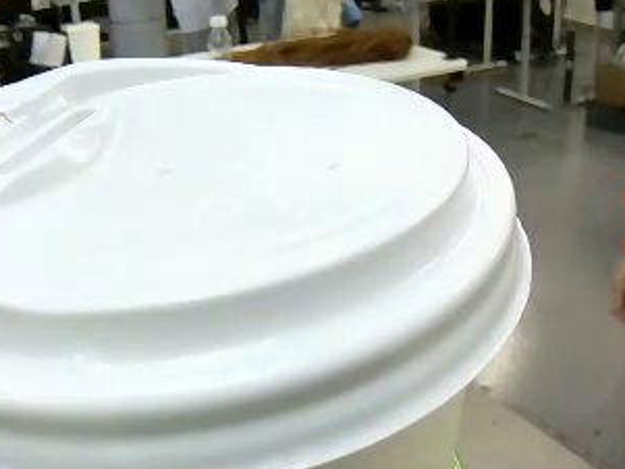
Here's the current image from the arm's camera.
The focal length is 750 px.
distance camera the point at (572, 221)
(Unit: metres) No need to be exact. 3.3 m
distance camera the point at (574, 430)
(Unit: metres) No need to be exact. 2.0 m
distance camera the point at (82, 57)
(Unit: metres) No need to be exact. 1.9 m
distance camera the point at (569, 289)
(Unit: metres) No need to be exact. 2.7 m
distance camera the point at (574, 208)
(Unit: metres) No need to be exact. 3.4 m
